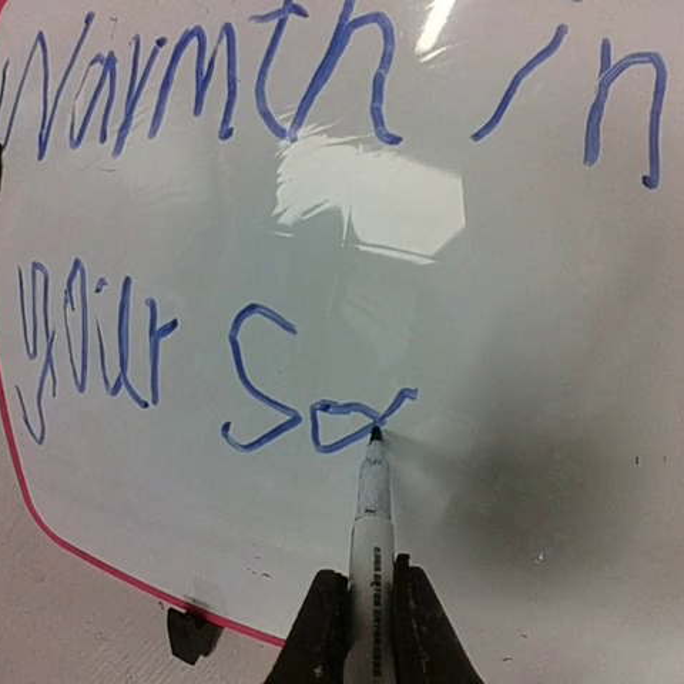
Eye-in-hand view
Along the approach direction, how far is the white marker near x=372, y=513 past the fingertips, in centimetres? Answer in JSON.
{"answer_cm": 2.0}
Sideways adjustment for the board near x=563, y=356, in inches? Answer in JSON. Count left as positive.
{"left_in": -1.9}
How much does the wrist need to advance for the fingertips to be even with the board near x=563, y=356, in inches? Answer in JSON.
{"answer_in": 1.8}
